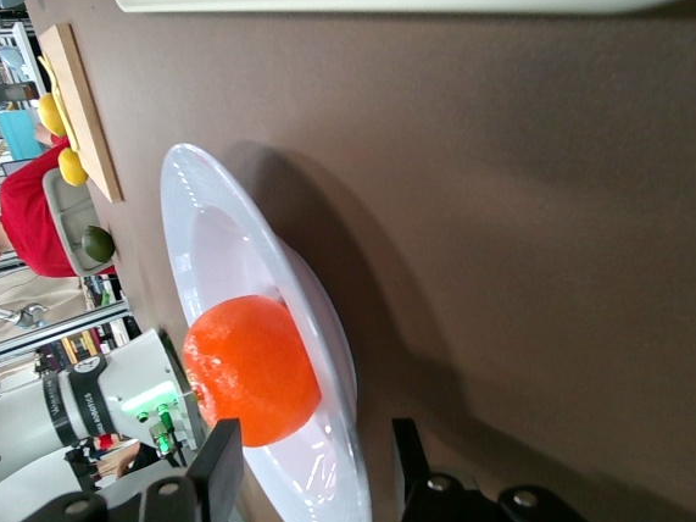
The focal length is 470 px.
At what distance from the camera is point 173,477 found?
0.390 ft

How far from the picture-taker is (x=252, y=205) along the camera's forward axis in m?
0.157

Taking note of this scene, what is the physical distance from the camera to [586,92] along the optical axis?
3.57 inches

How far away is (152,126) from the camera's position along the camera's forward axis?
1.293ft

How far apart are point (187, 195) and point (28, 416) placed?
23.72 inches

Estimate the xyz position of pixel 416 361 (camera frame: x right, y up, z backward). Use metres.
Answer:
(0.024, -0.036, -0.169)

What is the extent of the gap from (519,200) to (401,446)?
7.7 cm

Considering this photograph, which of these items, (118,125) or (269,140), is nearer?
(269,140)

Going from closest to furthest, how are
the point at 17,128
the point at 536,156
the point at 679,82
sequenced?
the point at 679,82
the point at 536,156
the point at 17,128

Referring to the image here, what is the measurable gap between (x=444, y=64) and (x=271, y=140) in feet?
0.368

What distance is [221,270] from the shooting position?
277 millimetres

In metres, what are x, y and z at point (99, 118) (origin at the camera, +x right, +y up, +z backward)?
(-0.345, 0.197, -0.652)

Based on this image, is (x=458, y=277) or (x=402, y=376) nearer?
(x=458, y=277)

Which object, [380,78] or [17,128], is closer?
[380,78]

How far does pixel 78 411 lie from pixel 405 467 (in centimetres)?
70.8

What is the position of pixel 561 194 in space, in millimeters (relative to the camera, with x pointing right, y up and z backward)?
(46, 14, -102)

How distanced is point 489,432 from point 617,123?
98 mm

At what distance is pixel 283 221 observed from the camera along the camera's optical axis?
0.750ft

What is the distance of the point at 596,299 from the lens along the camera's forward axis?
10.2 centimetres

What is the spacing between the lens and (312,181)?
19.3 cm

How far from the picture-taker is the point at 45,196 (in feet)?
5.520

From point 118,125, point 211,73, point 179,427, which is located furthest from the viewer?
point 179,427

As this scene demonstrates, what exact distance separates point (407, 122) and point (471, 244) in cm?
3.9
